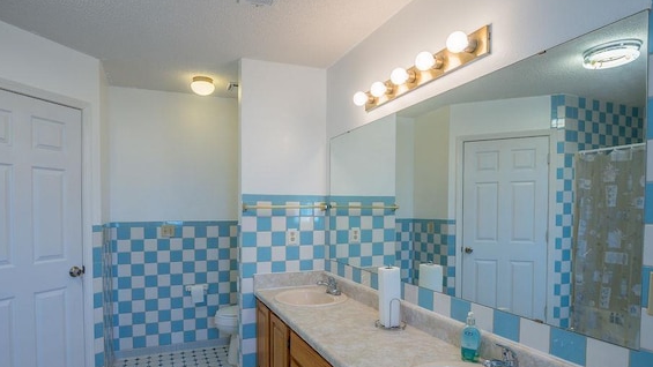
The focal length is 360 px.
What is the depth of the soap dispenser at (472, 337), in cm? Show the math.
Edges: (471, 311), (470, 362)
Physical size ≈ 18.3 cm
Size in pixels = √((471 − 470)² + (362 − 311)²) = 51 px
Distance from the camera = focal length × physical size / size in pixels = 360 × 18.3 / 51 = 129.2 cm
